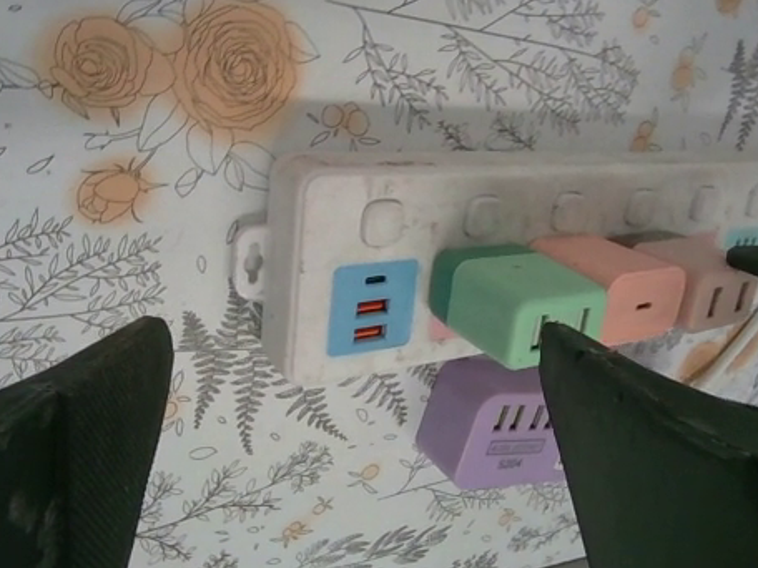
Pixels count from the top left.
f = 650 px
> If the arm slides the purple power strip seen at (x=484, y=430) to the left in the image, does that move it away from or toward the white power strip seen at (x=359, y=208)?
toward
> If a laser pointer held at the white power strip seen at (x=359, y=208) put its dot on the purple power strip seen at (x=484, y=430), in which direction across the image was it shining, right or left?
right
> Which of the purple power strip seen at (x=484, y=430) or the white power strip seen at (x=359, y=208) would a wiper moving upward from the image's bottom border reach sooner?
the purple power strip
